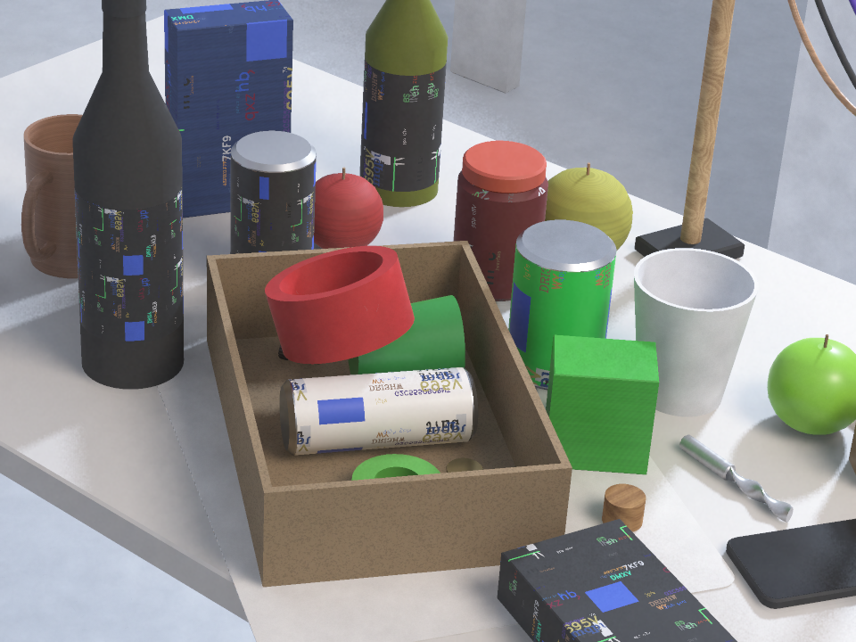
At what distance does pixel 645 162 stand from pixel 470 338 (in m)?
2.196

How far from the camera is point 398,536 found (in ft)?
4.304

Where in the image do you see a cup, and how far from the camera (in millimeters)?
(689,333), 1457 millimeters

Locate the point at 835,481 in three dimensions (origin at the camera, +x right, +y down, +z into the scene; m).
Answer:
(0.290, 0.114, 1.447)

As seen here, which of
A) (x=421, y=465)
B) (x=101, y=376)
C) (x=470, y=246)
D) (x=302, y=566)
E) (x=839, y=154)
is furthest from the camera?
(x=839, y=154)

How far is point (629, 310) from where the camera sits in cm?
163.3

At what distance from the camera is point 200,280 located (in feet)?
5.370

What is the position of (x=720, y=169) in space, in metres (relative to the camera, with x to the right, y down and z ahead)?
(0.530, -0.273, 3.683)

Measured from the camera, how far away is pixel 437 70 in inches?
67.22

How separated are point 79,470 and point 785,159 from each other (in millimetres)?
1917

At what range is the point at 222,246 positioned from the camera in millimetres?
1686

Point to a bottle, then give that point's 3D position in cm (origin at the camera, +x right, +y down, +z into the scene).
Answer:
(128, 215), at (-20.9, -7.4, 142.0)

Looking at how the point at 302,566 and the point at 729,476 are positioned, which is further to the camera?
the point at 729,476

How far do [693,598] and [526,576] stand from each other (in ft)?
0.342

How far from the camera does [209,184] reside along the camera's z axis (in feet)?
5.624

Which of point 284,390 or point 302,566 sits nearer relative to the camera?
point 302,566

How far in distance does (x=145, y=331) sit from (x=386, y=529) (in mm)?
274

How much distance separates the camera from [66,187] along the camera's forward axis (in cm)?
158.5

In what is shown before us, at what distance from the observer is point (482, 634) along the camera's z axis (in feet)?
4.214
